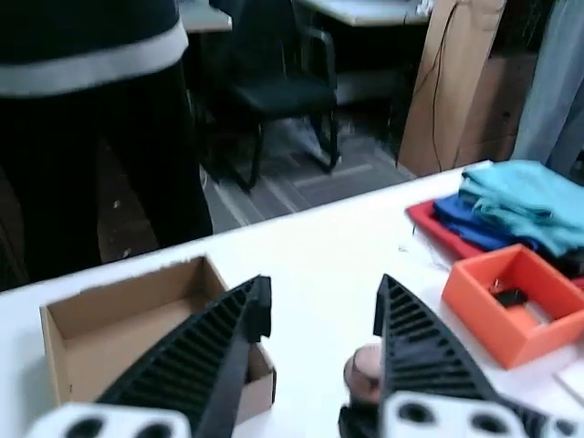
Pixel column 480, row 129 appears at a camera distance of 1.72 m.
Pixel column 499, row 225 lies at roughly 0.49 m from the camera.
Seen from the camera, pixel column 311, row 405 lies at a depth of 0.36 m.
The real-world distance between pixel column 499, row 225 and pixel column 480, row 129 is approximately 1.39 m.
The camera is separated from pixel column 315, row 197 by 1.72 m.
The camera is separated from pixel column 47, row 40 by 0.65 m.
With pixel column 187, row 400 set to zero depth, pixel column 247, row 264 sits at 0.40 m.
